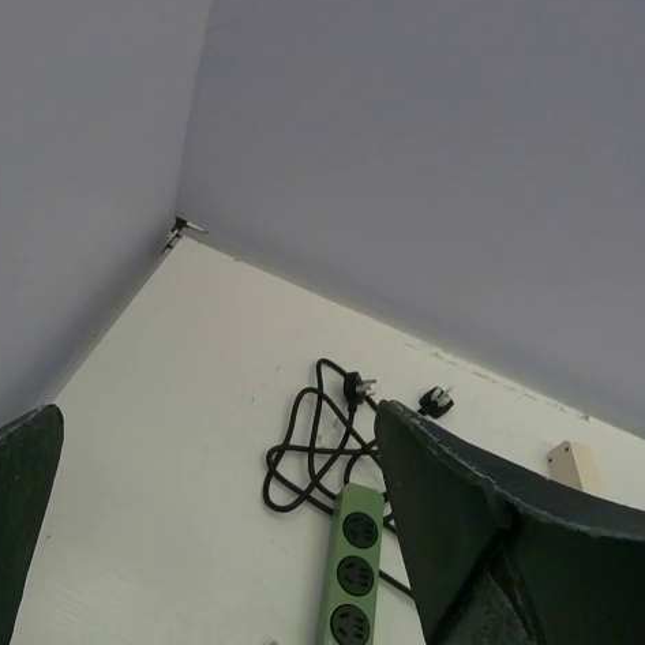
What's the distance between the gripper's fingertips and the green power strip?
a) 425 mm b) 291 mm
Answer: a
